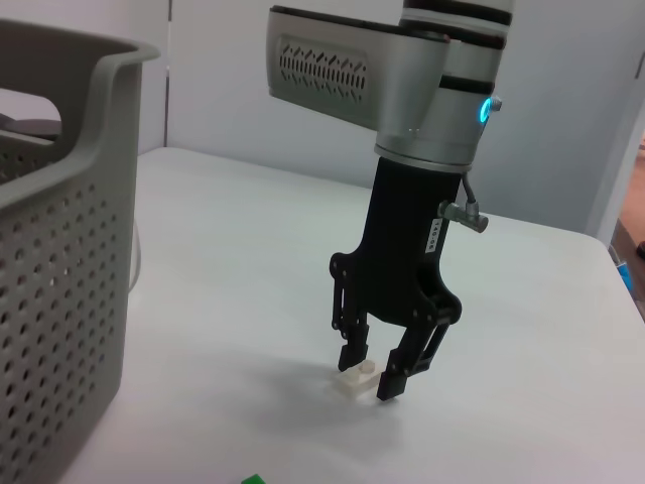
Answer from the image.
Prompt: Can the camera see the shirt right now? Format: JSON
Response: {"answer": false}

Prompt: Find the small white block and give the pixel. Format: JSON
Response: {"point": [355, 378]}

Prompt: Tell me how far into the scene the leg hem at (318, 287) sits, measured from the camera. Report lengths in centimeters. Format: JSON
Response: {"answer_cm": null}

Prompt: How far into the scene is pixel (423, 162), counting from the camera? Report lengths in centimeters. Format: JSON
Response: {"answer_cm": 30.0}

Prompt: Find the depth of pixel (174, 309). Report lengths in centimeters. Format: JSON
Response: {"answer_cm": 45.9}

